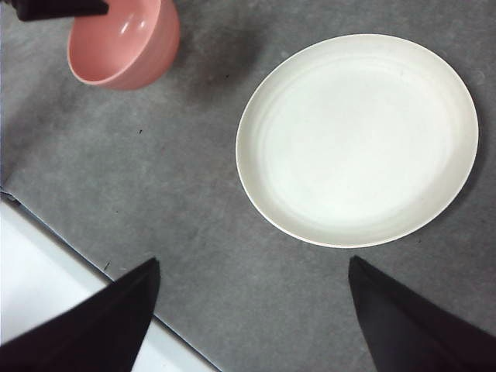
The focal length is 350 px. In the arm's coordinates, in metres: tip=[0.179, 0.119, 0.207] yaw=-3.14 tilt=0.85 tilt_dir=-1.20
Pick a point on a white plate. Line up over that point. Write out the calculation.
White plate: at (359, 132)
Spot straight below the gripper: (341, 308)
Error right in the picture ≈ 0.031 m
Error up in the picture ≈ 0.153 m
Picture right, in the arm's axes = (cos(yaw), sin(yaw)) = (cos(-3.14), sin(-3.14)) = (-1.000, -0.002)
Picture up, in the arm's axes = (-sin(yaw), cos(yaw)) = (0.002, -1.000)
Move = error right × picture right + error up × picture up = 0.031 × (-1.000, -0.002) + 0.153 × (0.002, -1.000) = (-0.031, -0.153) m
Target = tip + move = (0.179, 0.119) + (-0.031, -0.153) = (0.148, -0.034) m
Distance to move = √((-0.031)² + (-0.153)²) = 0.156 m
Lined up before moving (within 0.02 m)? 0.156 ≥ 0.02, so no
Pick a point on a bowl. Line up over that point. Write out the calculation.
Bowl: at (121, 49)
Spot straight below the gripper: (341, 308)
Error right in the picture ≈ -0.202 m
Error up in the picture ≈ 0.265 m
Picture right, in the arm's axes = (cos(yaw), sin(yaw)) = (cos(-3.14), sin(-3.14)) = (-1.000, -0.002)
Picture up, in the arm's axes = (-sin(yaw), cos(yaw)) = (0.002, -1.000)
Move = error right × picture right + error up × picture up = -0.202 × (-1.000, -0.002) + 0.265 × (0.002, -1.000) = (0.203, -0.265) m
Target = tip + move = (0.179, 0.119) + (0.203, -0.265) = (0.382, -0.146) m
Distance to move = √(0.203² + (-0.265)²) = 0.334 m
Lined up before moving (within 0.02 m)? 0.334 ≥ 0.02, so no
